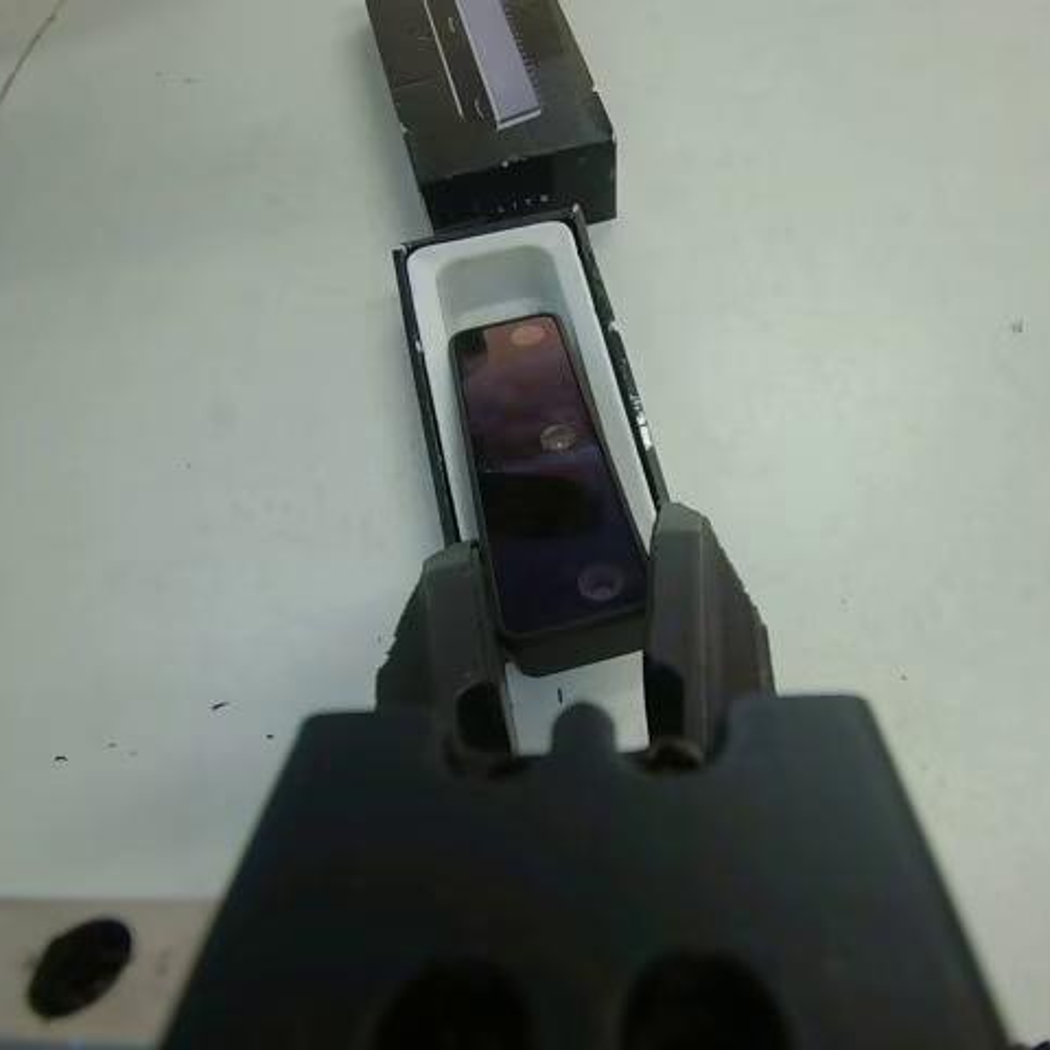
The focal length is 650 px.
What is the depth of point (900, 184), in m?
0.193
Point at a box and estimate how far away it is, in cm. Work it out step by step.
Position in the image: (510, 136)
Opposite edges: (398, 115), (599, 103)
Size in pixels = √((599 − 398)² + (115 − 103)²) = 201 px
Physical size ≈ 5.3 cm
Distance from the camera = focal length × physical size ÷ size in pixels = 650 × 5.3 ÷ 201 = 17.1 cm
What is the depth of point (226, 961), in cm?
4.4
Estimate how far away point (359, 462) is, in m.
0.165
